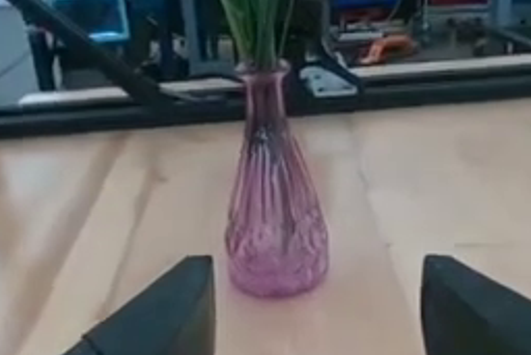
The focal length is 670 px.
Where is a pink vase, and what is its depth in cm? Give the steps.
Location: (276, 216)
Endpoints: (276, 69), (276, 295)
Span in pixels = 295 - 69 = 226 px
Actual span ~ 14.4 cm
Distance from the camera = focal length * actual span / span in pixels = 670 * 14.4 / 226 = 42.7 cm
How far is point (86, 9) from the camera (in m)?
2.62
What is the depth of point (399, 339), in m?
0.38
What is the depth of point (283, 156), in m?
0.42
